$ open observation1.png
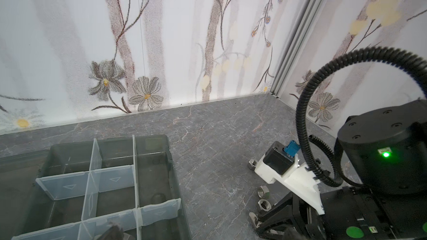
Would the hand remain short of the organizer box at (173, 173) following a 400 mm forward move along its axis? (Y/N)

N

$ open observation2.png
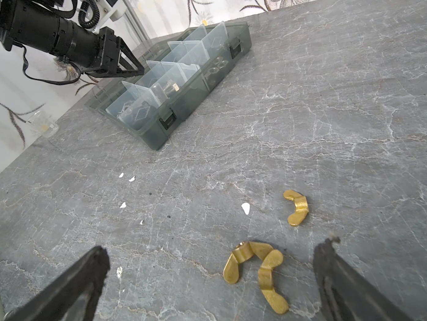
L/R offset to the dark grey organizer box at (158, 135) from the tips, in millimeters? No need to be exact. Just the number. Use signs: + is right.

-79

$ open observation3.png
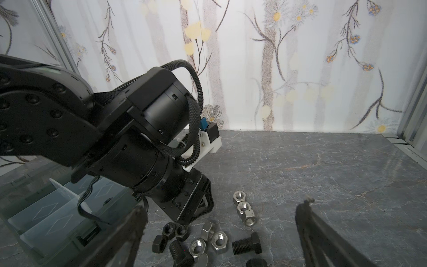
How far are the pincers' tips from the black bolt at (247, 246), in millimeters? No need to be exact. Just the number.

165

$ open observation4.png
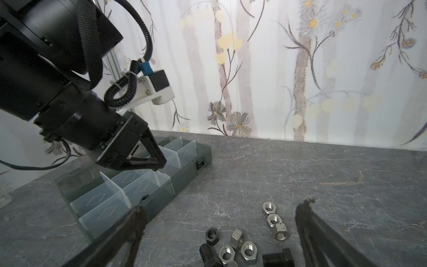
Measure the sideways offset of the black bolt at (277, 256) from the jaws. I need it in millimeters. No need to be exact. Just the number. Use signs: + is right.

+84

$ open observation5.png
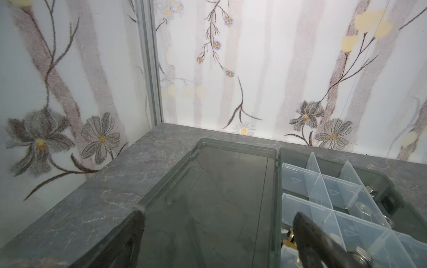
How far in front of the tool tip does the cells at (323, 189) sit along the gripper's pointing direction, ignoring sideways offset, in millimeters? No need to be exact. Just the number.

108

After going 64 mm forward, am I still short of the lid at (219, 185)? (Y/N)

Y

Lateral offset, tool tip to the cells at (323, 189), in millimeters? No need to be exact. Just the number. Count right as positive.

+168

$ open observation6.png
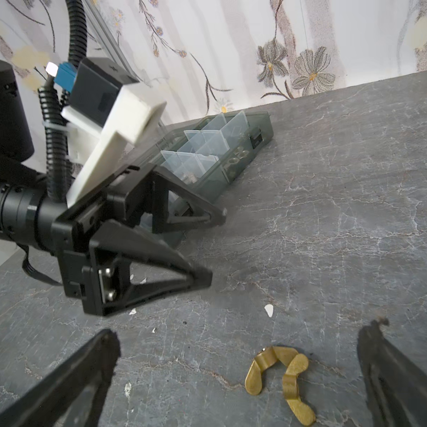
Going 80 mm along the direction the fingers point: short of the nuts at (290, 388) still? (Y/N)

N

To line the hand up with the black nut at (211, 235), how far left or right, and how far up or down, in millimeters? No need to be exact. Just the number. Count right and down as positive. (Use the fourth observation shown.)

[-11, +188]

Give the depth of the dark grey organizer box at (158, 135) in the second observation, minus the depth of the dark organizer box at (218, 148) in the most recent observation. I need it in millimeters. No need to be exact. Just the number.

-112

